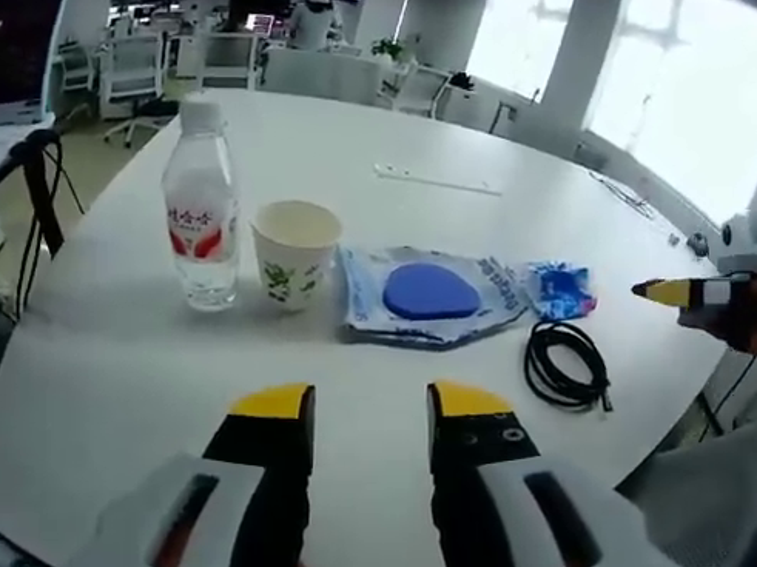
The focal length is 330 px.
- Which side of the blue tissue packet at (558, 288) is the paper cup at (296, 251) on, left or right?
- left
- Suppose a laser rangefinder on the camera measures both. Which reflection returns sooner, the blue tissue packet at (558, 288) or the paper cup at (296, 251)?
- the paper cup
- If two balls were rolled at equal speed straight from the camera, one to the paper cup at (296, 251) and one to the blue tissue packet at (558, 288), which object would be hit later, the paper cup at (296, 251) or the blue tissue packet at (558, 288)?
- the blue tissue packet
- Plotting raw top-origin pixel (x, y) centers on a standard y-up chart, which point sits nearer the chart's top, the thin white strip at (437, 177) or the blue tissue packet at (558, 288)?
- the blue tissue packet
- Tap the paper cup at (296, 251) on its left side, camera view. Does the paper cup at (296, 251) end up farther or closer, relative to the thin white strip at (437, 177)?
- closer
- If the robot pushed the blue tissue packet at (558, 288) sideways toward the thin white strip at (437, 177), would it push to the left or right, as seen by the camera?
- left
